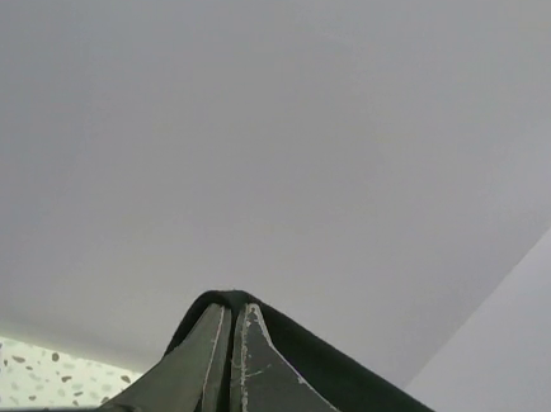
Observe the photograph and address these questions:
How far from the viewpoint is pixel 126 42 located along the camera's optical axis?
0.645 metres

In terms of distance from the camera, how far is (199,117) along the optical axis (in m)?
0.717

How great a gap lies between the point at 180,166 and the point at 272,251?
228mm

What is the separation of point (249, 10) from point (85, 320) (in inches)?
22.51

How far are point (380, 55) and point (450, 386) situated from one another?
734 mm

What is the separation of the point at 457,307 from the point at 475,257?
13.0cm

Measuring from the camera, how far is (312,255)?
88.8 cm

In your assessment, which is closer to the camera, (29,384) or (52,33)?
(52,33)

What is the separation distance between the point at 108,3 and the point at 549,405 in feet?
3.200

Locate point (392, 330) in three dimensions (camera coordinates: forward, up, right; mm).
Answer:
(1040, -263, 248)

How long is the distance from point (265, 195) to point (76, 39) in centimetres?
35.5

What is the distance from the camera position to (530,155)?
2.935 ft

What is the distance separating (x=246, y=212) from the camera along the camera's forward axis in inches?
32.01

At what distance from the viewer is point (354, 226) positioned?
2.885 ft

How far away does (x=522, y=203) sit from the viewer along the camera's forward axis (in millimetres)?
949

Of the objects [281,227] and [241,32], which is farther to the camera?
[281,227]

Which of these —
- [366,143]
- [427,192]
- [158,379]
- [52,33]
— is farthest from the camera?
[427,192]

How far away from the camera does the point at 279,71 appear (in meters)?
0.712

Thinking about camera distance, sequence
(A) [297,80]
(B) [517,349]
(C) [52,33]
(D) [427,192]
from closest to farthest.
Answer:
(C) [52,33], (A) [297,80], (D) [427,192], (B) [517,349]

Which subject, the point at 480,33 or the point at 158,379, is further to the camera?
the point at 480,33

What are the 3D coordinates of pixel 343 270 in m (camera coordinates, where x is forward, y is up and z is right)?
(0.925, -0.122, 0.126)

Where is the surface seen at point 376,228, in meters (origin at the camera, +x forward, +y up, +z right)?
(0.895, -0.042, 0.181)

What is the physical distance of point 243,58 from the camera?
69.2 cm
